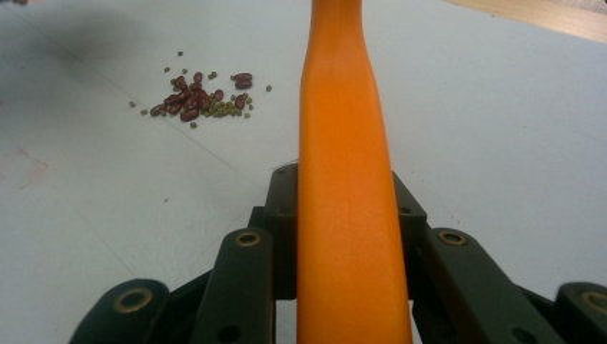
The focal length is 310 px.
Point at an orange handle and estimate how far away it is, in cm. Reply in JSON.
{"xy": [352, 306], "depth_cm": 6.4}
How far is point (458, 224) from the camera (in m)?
0.195
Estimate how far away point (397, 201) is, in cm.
8.5
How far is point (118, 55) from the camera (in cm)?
31.9
